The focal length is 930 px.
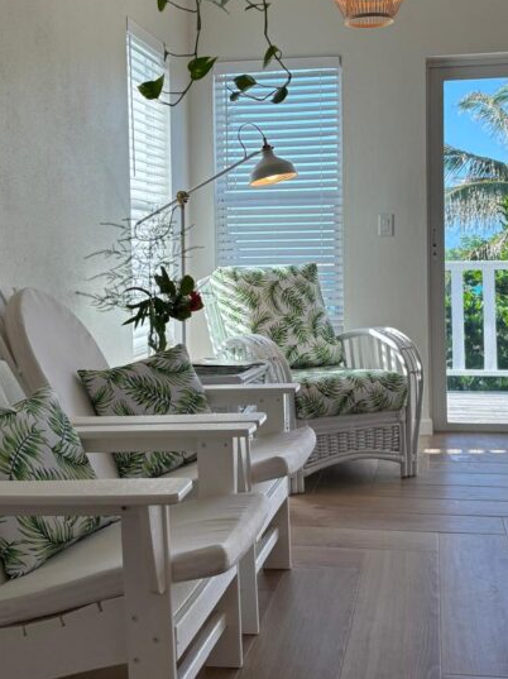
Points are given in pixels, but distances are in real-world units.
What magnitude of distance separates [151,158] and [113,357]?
1103 mm

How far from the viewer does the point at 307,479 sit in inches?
172

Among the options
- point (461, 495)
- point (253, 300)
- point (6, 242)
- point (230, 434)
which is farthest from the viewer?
point (253, 300)

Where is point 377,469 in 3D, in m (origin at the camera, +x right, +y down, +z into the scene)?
(0.59, 0.62, 4.55)

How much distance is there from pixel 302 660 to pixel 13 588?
80cm

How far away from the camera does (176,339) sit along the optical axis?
16.4 feet

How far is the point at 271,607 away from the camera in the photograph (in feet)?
8.88

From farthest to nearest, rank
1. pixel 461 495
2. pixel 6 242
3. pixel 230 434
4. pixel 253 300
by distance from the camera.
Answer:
pixel 253 300 > pixel 461 495 > pixel 6 242 > pixel 230 434

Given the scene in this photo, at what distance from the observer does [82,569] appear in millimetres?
1949

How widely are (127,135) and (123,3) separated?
60 cm

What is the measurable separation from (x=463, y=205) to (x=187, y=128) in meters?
1.62

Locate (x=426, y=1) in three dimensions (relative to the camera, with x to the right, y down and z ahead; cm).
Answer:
(95, -185, 499)

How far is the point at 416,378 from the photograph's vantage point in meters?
4.38

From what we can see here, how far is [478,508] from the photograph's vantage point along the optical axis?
3723 mm

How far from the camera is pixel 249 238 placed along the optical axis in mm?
5318

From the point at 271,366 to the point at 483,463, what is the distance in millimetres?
1296

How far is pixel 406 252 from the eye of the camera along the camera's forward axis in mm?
5150

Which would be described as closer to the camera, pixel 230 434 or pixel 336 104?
pixel 230 434

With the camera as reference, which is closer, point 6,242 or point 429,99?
point 6,242

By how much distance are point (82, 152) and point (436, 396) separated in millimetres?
2609

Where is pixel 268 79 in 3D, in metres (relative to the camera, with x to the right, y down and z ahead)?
(0.08, -1.47, 5.18)

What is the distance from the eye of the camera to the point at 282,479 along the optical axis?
276 centimetres
